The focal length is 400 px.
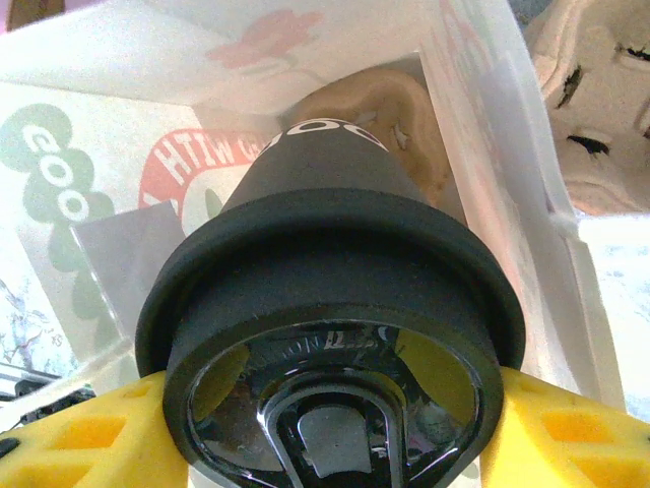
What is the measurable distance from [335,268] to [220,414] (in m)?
0.04

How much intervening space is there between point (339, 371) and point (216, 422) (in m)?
0.03

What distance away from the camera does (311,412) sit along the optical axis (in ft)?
0.25

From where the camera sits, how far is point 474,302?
0.08 m

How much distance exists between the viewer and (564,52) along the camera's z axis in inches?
6.66

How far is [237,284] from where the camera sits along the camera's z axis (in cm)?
7.0

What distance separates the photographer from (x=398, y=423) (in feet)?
0.26

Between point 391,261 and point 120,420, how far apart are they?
2.22 inches

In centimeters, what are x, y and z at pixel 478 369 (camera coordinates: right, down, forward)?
(2.7, 2.2, 7.1)

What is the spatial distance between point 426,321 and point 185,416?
0.163 ft

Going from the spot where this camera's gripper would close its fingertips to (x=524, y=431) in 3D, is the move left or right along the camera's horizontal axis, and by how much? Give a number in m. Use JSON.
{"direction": "right", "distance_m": 0.034}

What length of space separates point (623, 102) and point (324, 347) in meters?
0.22

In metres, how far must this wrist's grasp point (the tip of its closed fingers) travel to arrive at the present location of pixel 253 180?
0.06

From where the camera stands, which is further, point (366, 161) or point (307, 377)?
point (366, 161)

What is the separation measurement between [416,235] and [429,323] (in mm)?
16

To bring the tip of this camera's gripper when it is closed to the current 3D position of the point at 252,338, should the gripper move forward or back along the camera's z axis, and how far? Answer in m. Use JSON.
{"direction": "back", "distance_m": 0.027}

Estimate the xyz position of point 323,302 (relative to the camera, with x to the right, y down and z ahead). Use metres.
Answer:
(0.000, 0.009, 0.062)

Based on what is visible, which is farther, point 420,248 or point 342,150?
point 342,150

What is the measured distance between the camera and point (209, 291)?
7.4 centimetres

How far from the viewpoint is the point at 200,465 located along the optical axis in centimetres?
8.4

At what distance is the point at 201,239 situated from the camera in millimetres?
73

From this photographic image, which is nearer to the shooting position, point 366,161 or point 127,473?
point 127,473

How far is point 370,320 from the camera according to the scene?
6.4 centimetres

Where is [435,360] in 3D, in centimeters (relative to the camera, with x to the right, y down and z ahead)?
(2.0, 2.1, 7.3)

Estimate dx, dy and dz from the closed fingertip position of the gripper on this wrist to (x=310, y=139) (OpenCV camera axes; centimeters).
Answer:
(-0.6, -6.7, 2.6)
